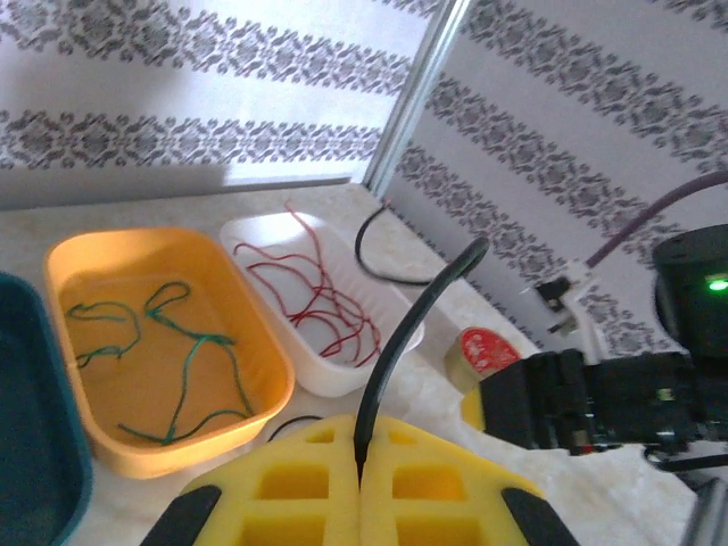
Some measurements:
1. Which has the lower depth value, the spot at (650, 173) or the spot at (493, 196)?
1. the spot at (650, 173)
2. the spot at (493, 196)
1
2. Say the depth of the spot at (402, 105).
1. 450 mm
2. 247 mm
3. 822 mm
3
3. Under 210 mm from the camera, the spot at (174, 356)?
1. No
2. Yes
1
